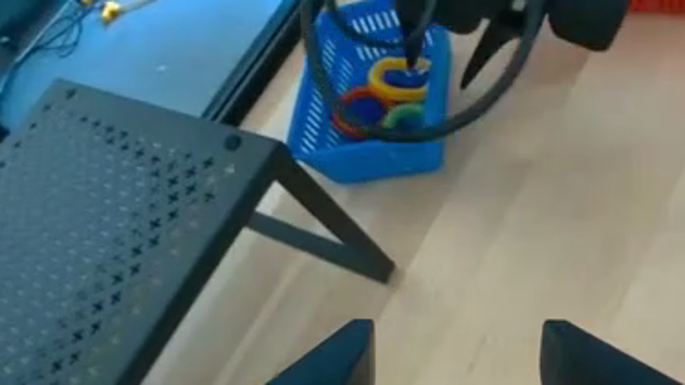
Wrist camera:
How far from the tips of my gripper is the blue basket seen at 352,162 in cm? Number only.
33.7
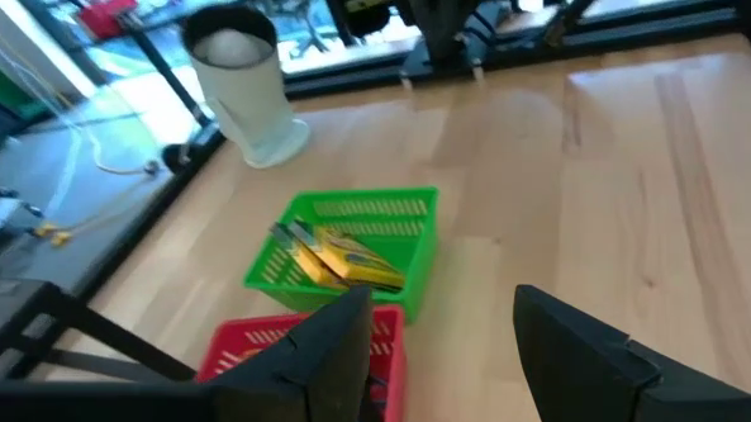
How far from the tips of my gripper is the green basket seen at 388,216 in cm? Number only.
28.7
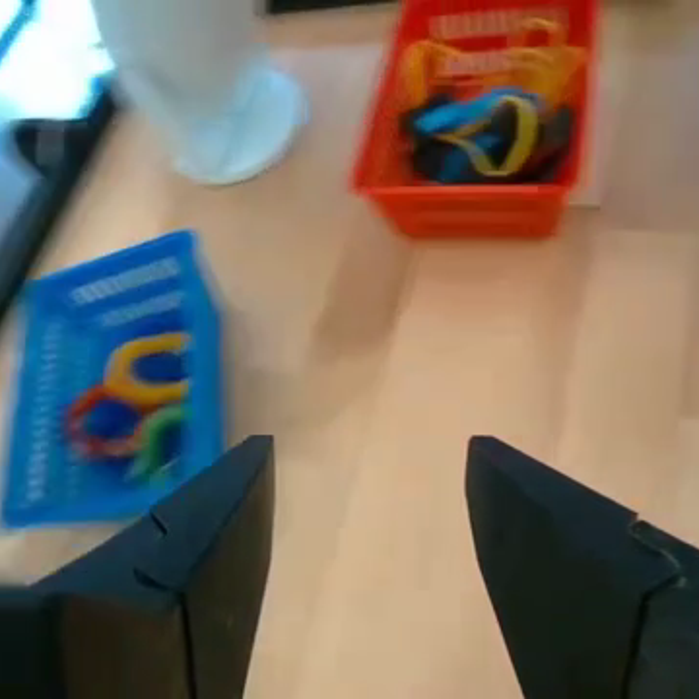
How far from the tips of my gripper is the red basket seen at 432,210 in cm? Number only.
24.6
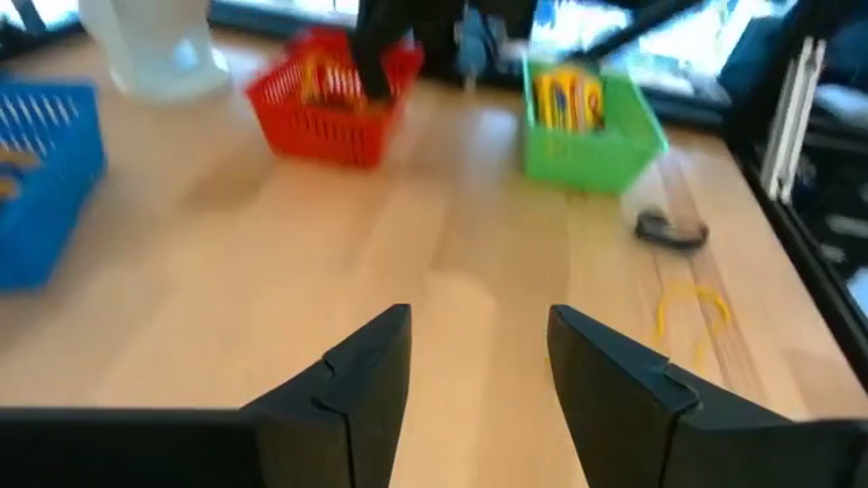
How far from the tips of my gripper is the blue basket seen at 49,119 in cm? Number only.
35.6
